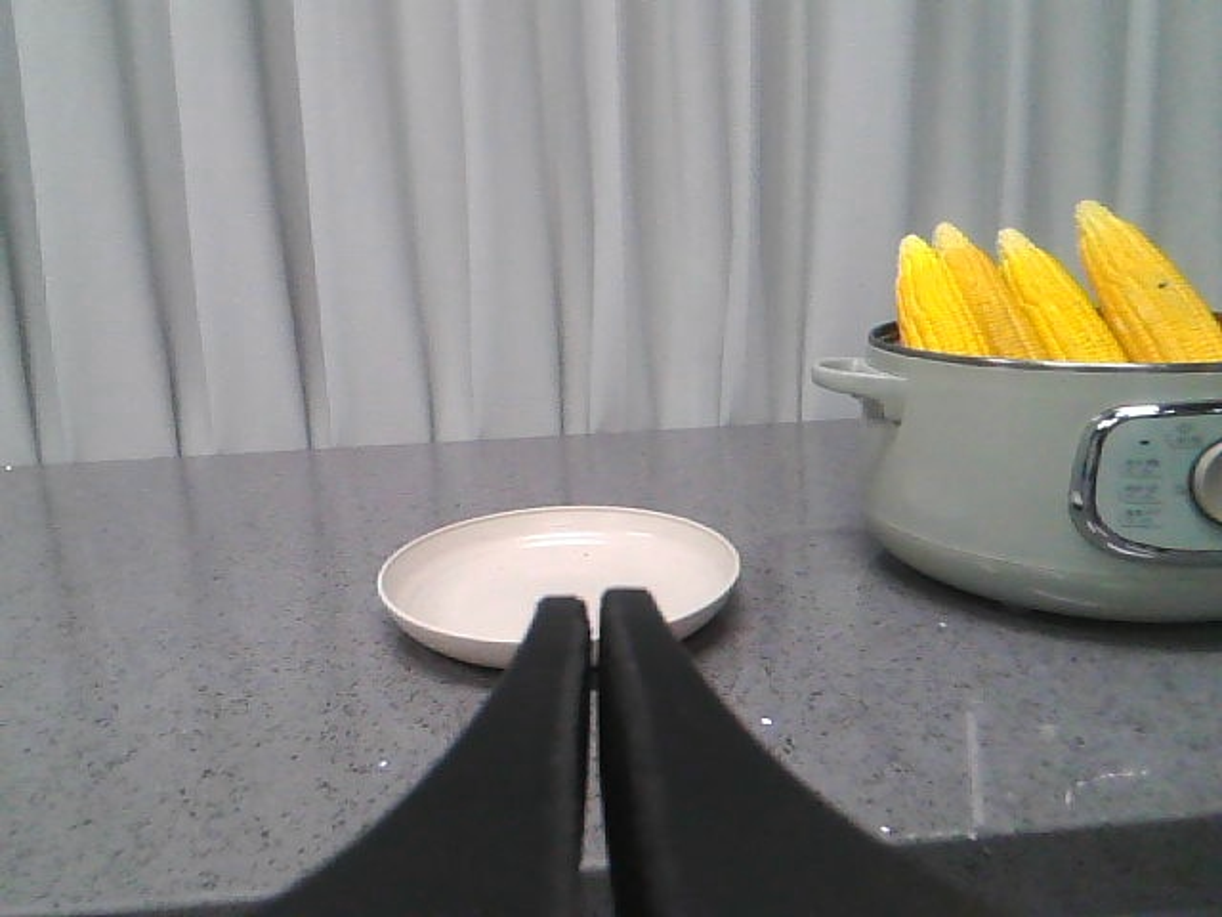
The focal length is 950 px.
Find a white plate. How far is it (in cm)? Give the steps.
Position in the image: (461, 587)
Edge pixels: (389, 607), (736, 552)
Span in the image = sqrt((736 - 389)^2 + (607 - 552)^2) = 351 px
Actual span ≈ 18.7 cm
Distance = focal length * actual span / span in the image = 950 * 18.7 / 351 = 50.6 cm
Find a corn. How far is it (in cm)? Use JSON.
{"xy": [1156, 314], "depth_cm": 55.4}
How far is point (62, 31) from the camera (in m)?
0.83
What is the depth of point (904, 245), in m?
0.60
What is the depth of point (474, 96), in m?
0.85
